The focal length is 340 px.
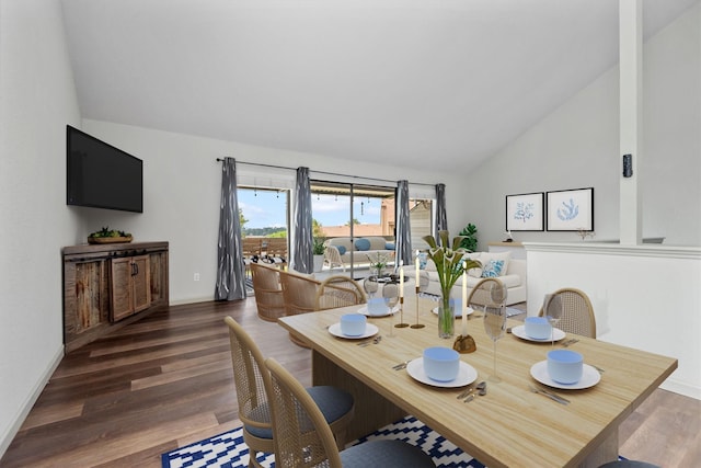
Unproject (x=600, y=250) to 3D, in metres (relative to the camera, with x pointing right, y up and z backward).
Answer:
(1.99, -0.13, -2.68)

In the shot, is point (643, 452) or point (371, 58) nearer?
point (643, 452)

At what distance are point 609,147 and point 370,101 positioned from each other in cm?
425

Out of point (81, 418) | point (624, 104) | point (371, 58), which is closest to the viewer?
point (81, 418)

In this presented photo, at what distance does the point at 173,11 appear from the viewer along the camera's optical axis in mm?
3170

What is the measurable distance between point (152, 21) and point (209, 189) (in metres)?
2.29

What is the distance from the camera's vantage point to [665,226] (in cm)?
518

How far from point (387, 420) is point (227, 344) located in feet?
6.15

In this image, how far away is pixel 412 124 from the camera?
227 inches

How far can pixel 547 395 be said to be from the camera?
0.93 meters

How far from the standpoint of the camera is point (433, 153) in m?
6.91

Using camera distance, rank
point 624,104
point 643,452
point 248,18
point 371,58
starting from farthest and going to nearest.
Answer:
point 371,58
point 248,18
point 624,104
point 643,452

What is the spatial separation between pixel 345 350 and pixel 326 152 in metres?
5.17

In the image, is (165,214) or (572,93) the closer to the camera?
(165,214)

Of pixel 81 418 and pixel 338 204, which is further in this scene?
pixel 338 204

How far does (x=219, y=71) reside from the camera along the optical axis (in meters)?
3.95

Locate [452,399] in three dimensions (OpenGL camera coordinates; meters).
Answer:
(0.28, -0.45, -0.92)

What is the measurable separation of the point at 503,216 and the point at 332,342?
6927 mm

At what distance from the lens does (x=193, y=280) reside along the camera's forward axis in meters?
4.91

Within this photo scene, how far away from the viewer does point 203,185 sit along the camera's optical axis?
5.00 metres

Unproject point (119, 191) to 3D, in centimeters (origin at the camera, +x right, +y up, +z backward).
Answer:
(-262, 49, -383)

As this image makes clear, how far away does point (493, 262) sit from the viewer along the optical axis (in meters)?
4.85

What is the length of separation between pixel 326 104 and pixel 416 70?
4.34ft
